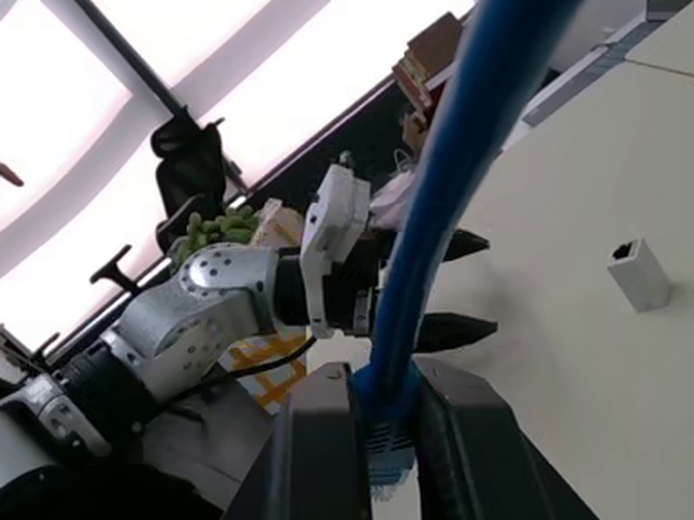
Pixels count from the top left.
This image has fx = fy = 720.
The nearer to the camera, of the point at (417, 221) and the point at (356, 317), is the point at (417, 221).
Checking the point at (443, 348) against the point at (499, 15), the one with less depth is the point at (499, 15).
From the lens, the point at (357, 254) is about 17 inches away.
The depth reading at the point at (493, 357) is 18 inches.
